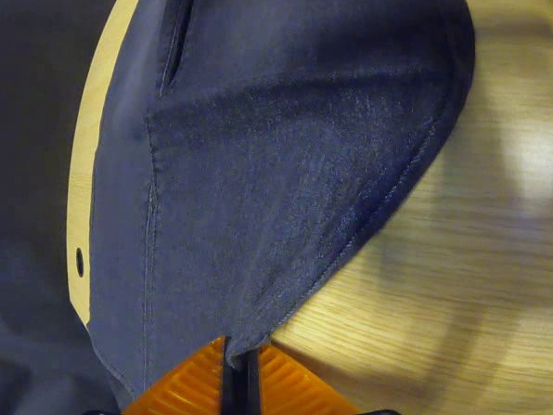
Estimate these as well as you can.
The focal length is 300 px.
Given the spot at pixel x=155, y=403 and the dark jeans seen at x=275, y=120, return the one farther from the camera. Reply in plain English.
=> That's the dark jeans seen at x=275, y=120.
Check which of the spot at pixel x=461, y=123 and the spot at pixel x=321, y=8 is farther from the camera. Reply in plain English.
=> The spot at pixel x=321, y=8, I'd say.
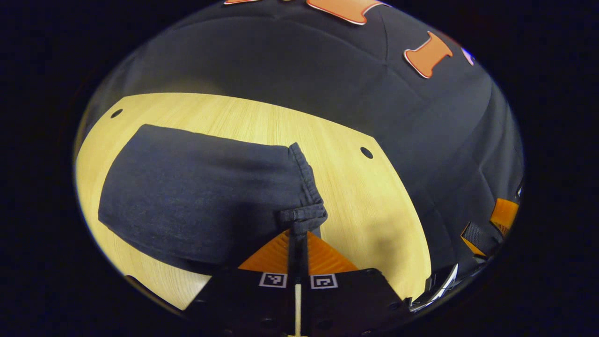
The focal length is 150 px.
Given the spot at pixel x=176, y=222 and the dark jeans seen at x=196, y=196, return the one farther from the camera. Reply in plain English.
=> That's the dark jeans seen at x=196, y=196.
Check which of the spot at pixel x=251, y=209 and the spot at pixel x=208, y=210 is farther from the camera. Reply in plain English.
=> The spot at pixel x=251, y=209, I'd say.
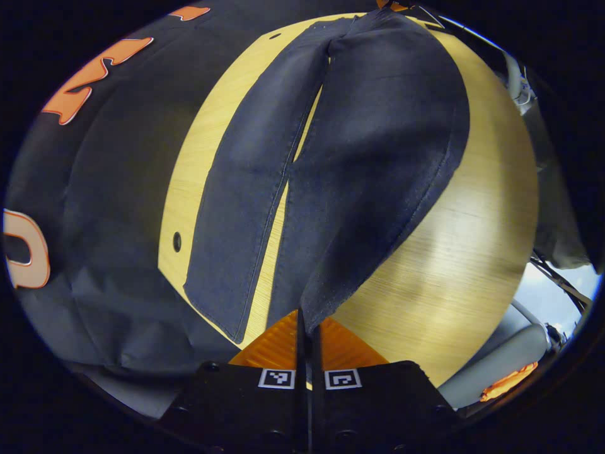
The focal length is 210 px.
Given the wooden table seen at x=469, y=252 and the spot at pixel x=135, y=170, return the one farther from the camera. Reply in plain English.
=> That's the spot at pixel x=135, y=170.
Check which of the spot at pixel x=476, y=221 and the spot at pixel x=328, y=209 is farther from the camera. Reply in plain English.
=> The spot at pixel x=328, y=209, I'd say.
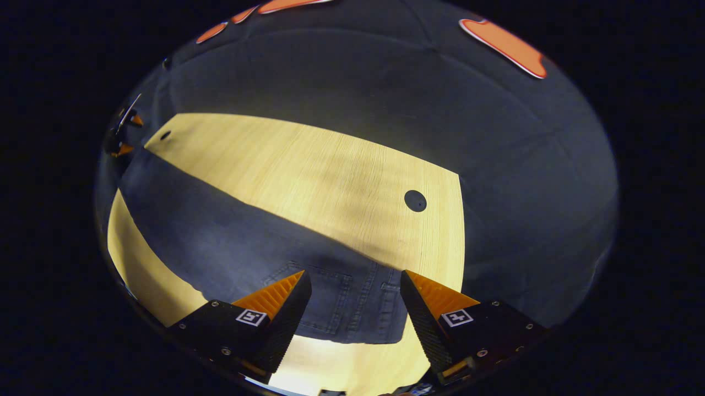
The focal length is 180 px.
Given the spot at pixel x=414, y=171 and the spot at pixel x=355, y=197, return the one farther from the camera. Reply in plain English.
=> That's the spot at pixel x=414, y=171.
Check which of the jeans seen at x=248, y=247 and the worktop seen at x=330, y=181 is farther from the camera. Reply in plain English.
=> The worktop, I'd say.
